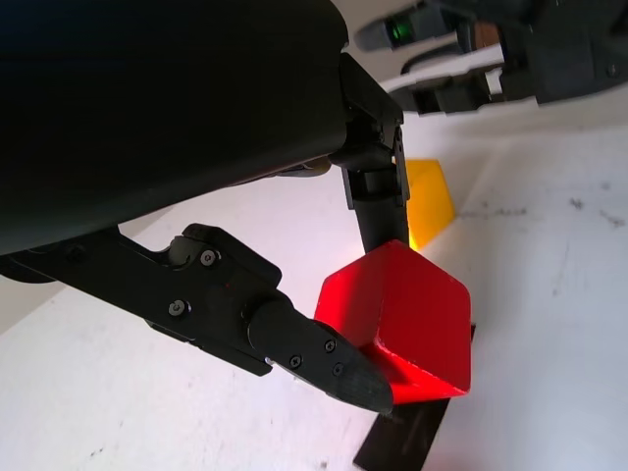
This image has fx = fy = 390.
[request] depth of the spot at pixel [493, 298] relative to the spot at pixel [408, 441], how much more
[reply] around 4.3 cm
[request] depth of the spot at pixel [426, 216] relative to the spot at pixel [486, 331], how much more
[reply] around 5.6 cm
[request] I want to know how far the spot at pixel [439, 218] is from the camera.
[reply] around 25.3 cm
